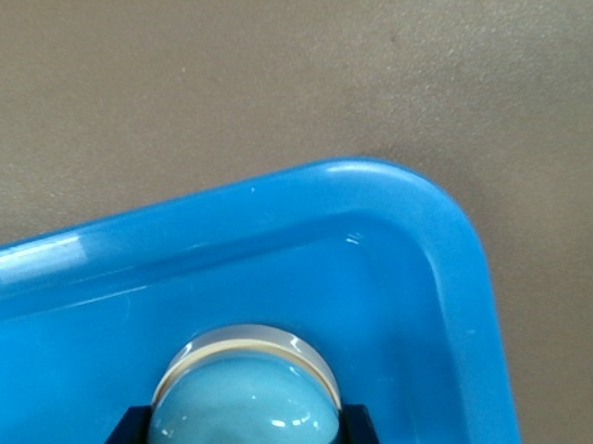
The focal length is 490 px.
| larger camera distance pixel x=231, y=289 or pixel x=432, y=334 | Pixel x=231, y=289. |
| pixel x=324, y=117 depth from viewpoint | 15.0 cm. |
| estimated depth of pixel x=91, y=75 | 14.8 cm. |
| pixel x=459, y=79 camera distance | 15.0 cm. |
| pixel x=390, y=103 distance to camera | 15.0 cm. |
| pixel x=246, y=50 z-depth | 14.8 cm. |
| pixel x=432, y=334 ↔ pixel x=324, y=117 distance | 7.1 cm. |
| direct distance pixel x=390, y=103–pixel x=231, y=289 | 7.5 cm. |
